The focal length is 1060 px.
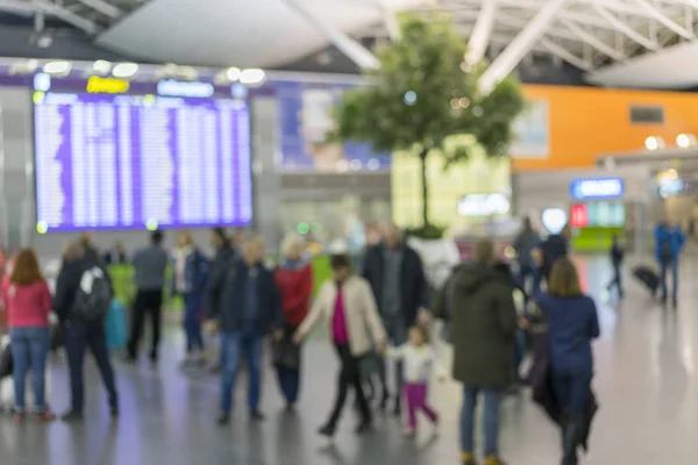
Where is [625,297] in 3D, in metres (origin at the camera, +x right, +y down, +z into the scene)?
(5.51, 1.29, 21.16)

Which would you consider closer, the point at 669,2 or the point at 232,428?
the point at 232,428

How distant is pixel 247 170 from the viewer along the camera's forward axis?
17.6 m

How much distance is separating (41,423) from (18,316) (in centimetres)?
96

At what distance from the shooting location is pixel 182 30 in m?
33.7

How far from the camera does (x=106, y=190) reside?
54.2 feet

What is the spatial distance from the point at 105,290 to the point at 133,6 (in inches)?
985

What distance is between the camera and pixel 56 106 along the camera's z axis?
52.3 ft

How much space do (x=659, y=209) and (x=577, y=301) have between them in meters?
37.9

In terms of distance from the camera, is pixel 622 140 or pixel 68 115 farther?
pixel 622 140

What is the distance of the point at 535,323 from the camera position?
26.7 feet

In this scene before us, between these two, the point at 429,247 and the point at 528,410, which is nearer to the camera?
the point at 528,410

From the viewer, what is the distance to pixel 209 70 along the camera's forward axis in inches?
1554

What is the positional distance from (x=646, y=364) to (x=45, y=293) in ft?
21.3

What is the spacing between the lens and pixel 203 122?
17.2 m

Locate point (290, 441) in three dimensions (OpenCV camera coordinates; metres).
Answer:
(-0.45, 1.61, 8.16)

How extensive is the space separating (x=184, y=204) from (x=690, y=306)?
9.05 meters

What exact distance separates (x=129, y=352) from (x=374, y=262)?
519 cm

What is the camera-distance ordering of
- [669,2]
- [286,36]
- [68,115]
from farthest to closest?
[286,36] > [669,2] > [68,115]

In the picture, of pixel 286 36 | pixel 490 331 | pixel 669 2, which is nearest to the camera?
pixel 490 331

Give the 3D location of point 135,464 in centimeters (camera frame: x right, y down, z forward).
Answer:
(-151, 164, 748)

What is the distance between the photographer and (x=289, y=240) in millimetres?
9695

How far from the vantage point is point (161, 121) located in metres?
17.0
